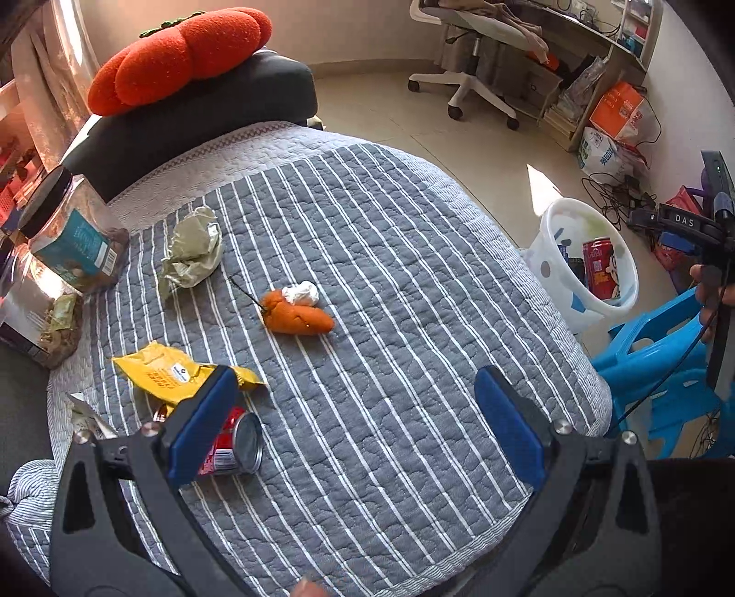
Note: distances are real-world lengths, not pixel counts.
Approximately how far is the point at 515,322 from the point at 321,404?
8.31 inches

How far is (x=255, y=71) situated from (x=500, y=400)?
0.543m

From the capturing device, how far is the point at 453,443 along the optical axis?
0.205m

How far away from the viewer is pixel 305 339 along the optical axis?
25.1 centimetres

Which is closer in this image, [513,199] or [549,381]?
[549,381]

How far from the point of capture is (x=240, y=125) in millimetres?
405

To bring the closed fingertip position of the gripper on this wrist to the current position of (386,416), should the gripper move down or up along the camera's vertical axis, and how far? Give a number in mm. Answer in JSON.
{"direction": "down", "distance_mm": 72}

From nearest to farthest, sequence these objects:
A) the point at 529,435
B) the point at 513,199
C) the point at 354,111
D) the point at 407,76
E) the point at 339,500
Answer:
the point at 529,435 → the point at 339,500 → the point at 513,199 → the point at 354,111 → the point at 407,76

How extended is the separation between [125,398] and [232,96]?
464 mm

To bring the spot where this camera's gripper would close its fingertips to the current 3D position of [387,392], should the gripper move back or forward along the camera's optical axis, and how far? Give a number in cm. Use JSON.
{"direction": "forward", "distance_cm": 9.6}

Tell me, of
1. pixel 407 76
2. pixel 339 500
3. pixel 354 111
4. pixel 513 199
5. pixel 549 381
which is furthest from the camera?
pixel 407 76

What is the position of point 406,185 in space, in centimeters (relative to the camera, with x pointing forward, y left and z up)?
(34.7, -6.7, 13.4)

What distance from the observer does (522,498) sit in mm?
174

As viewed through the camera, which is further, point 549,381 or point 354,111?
point 354,111

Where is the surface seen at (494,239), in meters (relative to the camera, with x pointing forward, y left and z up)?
(0.313, -0.171, 0.060)

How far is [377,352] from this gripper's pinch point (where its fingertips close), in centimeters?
11.9

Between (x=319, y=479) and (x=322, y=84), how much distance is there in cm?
154.0

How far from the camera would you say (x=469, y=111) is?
3.504 ft

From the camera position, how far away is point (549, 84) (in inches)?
41.03

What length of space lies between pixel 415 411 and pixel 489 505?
4.77 inches

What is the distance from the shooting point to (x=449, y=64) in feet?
3.967

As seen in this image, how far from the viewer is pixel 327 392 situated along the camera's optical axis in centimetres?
22.8

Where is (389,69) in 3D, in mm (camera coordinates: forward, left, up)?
(1283, -206, 1287)

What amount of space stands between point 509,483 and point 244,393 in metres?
0.257

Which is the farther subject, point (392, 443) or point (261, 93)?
point (261, 93)

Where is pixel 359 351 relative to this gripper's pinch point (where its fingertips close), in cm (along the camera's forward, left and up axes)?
(11.7, -0.4, -2.1)

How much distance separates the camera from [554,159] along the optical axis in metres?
0.940
